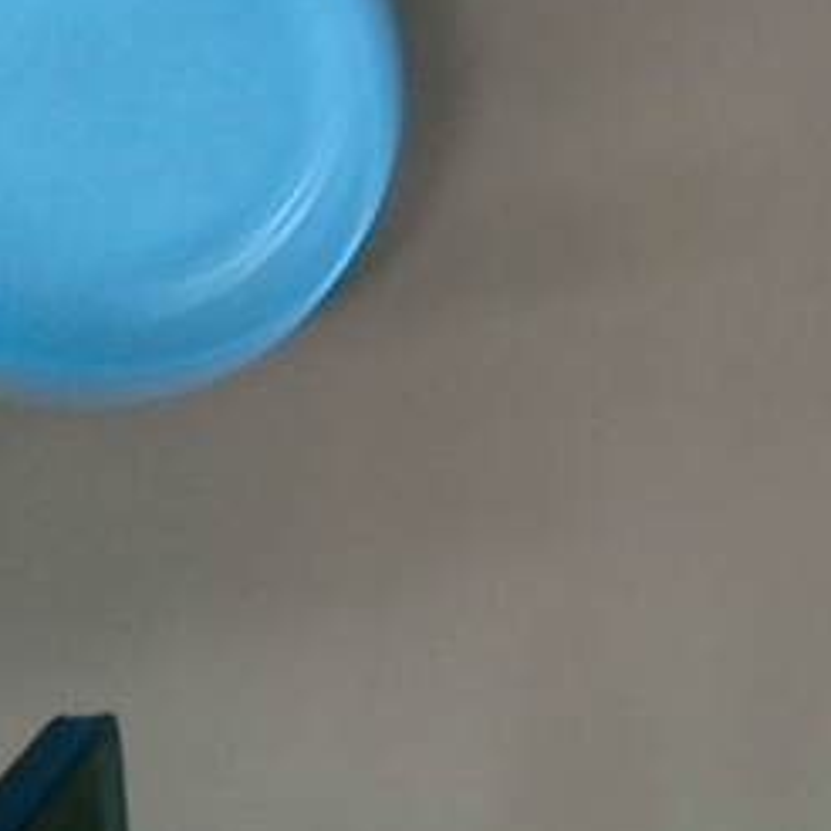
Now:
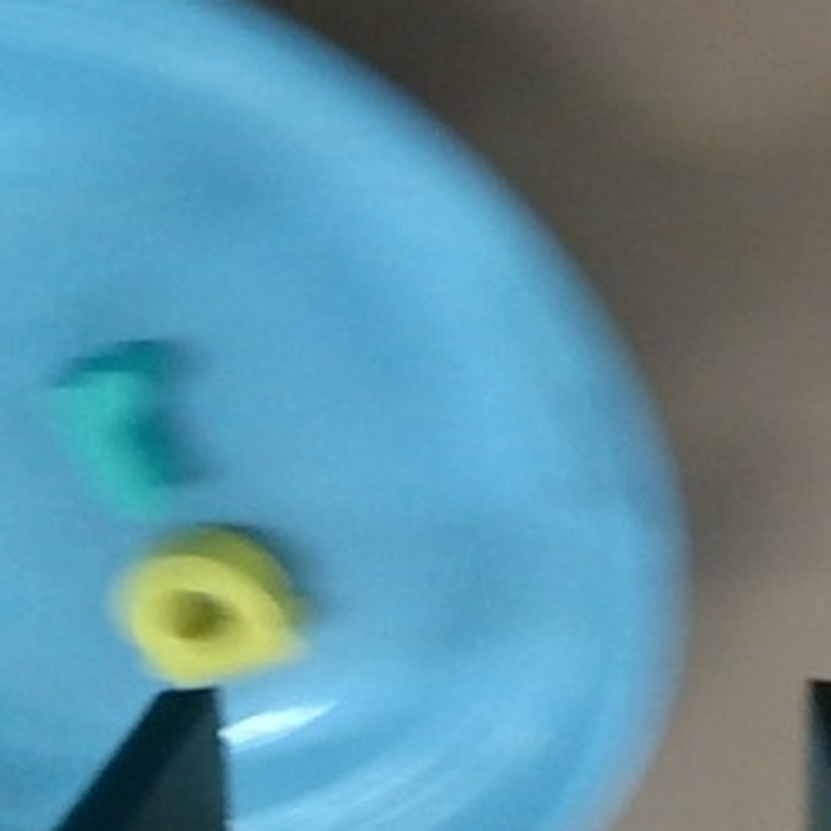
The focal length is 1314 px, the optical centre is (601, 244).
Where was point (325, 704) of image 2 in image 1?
[214, 196]
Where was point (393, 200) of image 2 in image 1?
out of view
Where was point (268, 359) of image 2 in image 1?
out of view
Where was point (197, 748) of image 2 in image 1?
on the gripper
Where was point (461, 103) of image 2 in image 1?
out of view
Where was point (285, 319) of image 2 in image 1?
out of view
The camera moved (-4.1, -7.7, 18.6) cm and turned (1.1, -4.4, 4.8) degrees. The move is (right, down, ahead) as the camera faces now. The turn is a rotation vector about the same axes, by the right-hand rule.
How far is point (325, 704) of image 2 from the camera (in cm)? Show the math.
Same point in image 1: (214, 196)
Lens distortion: small
Without the rotation = (214, 196) rotated by (-1.1, 4.4, -4.8) degrees = (320, 250)
Shift in y = 250 - 704 = -454 px
Pixels from centre = 250 - 244 = 6 px
Depth = (focal length * move down - pixels from centre * move ahead) / shift = (1314 * (-7.7) - 6 * 18.6) / (-454) = (-10117.8 - 111.6) / (-454) = -10229.4 / (-454) = 22.5 cm
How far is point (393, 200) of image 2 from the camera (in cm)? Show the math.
Same point in image 1: out of view, so can't triangulate
Depth by eye ≈ 17.4 cm
